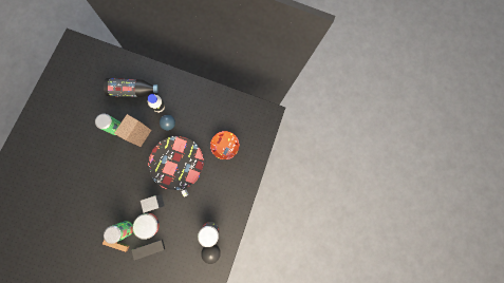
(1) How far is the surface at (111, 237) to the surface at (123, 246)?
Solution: 12 cm.
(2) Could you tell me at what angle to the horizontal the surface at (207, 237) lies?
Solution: 0°.
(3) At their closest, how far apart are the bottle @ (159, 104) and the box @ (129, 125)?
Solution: 7 cm.
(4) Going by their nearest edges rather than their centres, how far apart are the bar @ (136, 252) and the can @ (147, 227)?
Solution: 2 cm.
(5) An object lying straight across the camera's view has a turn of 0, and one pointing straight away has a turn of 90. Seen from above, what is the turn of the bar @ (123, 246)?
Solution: 18°.
